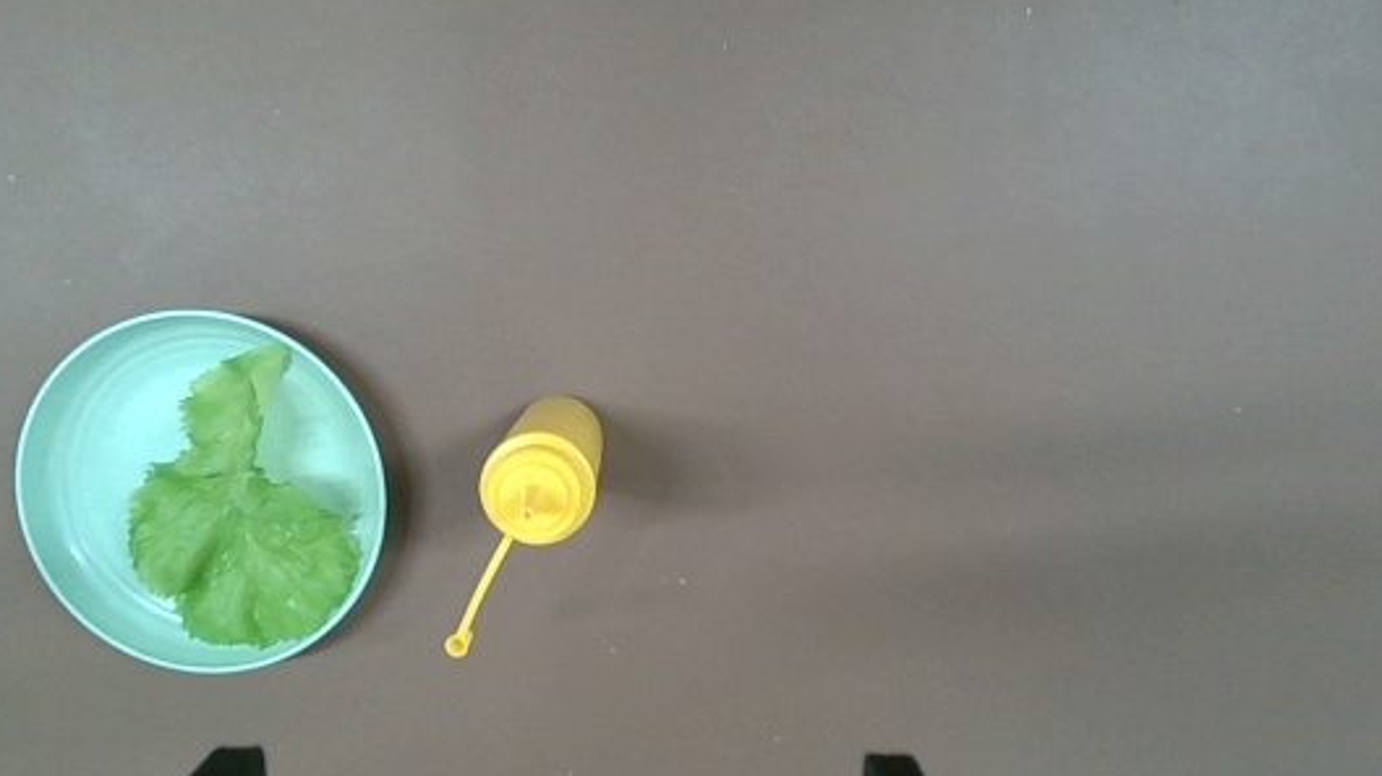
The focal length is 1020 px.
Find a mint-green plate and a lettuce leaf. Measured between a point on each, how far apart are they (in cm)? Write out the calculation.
Mint-green plate: pixel (103, 419), depth ~ 54.9 cm
Lettuce leaf: pixel (254, 563), depth ~ 55.2 cm
Gap in the image plane ~ 11.4 cm
Depth gap = 55.2 - 54.9 = 0.3 cm
Straight-line distance = sqrt(gap in the image plane**2 + depth gap**2) = sqrt(11.4**2 + 0.3**2) = 11.4 cm
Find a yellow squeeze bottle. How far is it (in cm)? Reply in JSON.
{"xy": [539, 476], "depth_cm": 40.9}
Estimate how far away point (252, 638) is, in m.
0.56
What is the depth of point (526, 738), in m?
0.58
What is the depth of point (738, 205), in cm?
53.8
